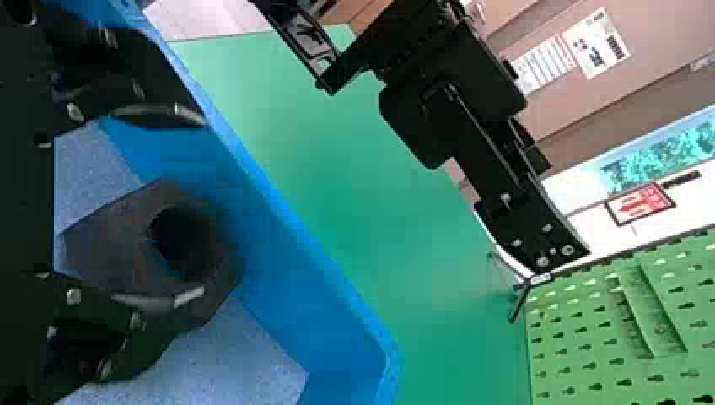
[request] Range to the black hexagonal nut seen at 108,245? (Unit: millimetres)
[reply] around 207 mm
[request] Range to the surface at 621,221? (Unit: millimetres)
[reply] around 1179 mm
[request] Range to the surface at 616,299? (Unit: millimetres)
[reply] around 828 mm
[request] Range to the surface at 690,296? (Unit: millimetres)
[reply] around 730 mm
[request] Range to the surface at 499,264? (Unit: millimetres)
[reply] around 976 mm
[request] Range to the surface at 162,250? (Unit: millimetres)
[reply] around 274 mm
